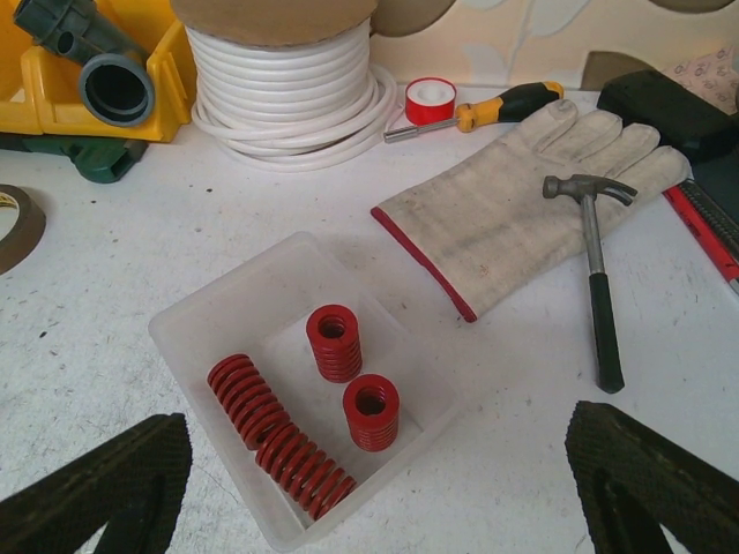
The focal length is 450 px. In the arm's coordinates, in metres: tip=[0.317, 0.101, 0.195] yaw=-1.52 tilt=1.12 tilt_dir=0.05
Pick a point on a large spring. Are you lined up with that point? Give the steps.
Large spring: at (306, 473)
Going straight down, the gripper lands at: (378, 541)
Offset right in the picture: about -0.038 m
Offset up in the picture: about 0.028 m
Picture right, in the arm's axes = (cos(yaw), sin(yaw)) = (cos(-1.52), sin(-1.52)) = (0.051, -0.999)
Picture up, in the arm's axes = (-sin(yaw), cos(yaw)) = (0.999, 0.051)
Move = offset right * picture right + offset up * picture up = -0.038 * (0.051, -0.999) + 0.028 * (0.999, 0.051) = (0.026, 0.039) m
New position = tip + move = (0.317, 0.101) + (0.026, 0.039) = (0.343, 0.140) m
Length of the move = sqrt(0.026^2 + 0.039^2) = 0.047 m
Lined up (within 0.02 m)? 0.047 >= 0.02, so no
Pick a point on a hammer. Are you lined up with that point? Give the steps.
Hammer: at (583, 187)
Going straight down, the gripper lands at: (378, 541)
Offset right in the picture: about 0.161 m
Offset up in the picture: about 0.231 m
Picture right, in the arm's axes = (cos(yaw), sin(yaw)) = (cos(-1.52), sin(-1.52)) = (0.051, -0.999)
Picture up, in the arm's axes = (-sin(yaw), cos(yaw)) = (0.999, 0.051)
Move = offset right * picture right + offset up * picture up = 0.161 * (0.051, -0.999) + 0.231 * (0.999, 0.051) = (0.239, -0.149) m
New position = tip + move = (0.317, 0.101) + (0.239, -0.149) = (0.556, -0.048) m
Length of the move = sqrt(0.239^2 + (-0.149)^2) = 0.282 m
Lined up (within 0.02 m)? 0.282 >= 0.02, so no
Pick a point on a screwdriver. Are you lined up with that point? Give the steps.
Screwdriver: at (527, 98)
Going straight down, the gripper lands at: (378, 541)
Offset right in the picture: about 0.147 m
Offset up in the picture: about 0.362 m
Picture right, in the arm's axes = (cos(yaw), sin(yaw)) = (cos(-1.52), sin(-1.52)) = (0.051, -0.999)
Picture up, in the arm's axes = (-sin(yaw), cos(yaw)) = (0.999, 0.051)
Move = offset right * picture right + offset up * picture up = 0.147 * (0.051, -0.999) + 0.362 * (0.999, 0.051) = (0.369, -0.128) m
New position = tip + move = (0.317, 0.101) + (0.369, -0.128) = (0.686, -0.027) m
Length of the move = sqrt(0.369^2 + (-0.128)^2) = 0.391 m
Lined up (within 0.02 m)? 0.391 >= 0.02, so no
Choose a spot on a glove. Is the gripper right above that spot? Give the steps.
Glove: at (478, 224)
Going straight down, the gripper lands at: (378, 541)
Offset right in the picture: about 0.081 m
Offset up in the picture: about 0.214 m
Picture right, in the arm's axes = (cos(yaw), sin(yaw)) = (cos(-1.52), sin(-1.52)) = (0.051, -0.999)
Picture up, in the arm's axes = (-sin(yaw), cos(yaw)) = (0.999, 0.051)
Move = offset right * picture right + offset up * picture up = 0.081 * (0.051, -0.999) + 0.214 * (0.999, 0.051) = (0.218, -0.070) m
New position = tip + move = (0.317, 0.101) + (0.218, -0.070) = (0.535, 0.031) m
Length of the move = sqrt(0.218^2 + (-0.070)^2) = 0.229 m
Lined up (within 0.02 m)? 0.229 >= 0.02, so no
